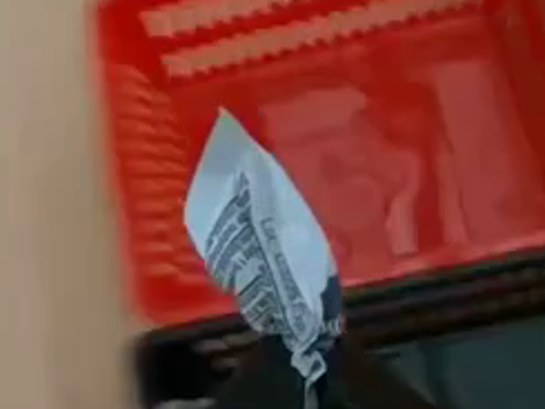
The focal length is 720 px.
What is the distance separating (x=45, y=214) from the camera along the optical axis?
27.7 cm

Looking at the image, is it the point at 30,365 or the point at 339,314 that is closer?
the point at 339,314

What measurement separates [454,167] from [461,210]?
16mm

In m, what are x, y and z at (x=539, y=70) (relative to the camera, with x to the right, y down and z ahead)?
(0.089, -0.045, 0.249)

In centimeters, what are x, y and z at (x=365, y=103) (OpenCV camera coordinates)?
(3.4, -3.7, 27.3)

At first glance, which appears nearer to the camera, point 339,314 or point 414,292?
point 339,314

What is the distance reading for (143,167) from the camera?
0.233 m

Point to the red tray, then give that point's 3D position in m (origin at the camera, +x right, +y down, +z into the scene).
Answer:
(368, 125), at (0.035, -0.029, 0.271)

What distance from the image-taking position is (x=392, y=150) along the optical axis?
26.8cm

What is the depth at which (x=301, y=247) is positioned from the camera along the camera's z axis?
98mm

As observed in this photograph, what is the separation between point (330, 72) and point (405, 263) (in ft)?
0.335

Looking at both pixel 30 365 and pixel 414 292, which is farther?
pixel 30 365

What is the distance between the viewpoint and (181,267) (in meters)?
0.238

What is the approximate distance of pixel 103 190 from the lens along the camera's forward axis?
0.912ft

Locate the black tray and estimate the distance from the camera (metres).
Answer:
[490,392], 0.240 metres

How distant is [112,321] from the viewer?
0.263 meters

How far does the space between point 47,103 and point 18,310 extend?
3.33 inches

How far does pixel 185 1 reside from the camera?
0.796 feet

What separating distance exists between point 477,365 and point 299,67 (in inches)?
4.98
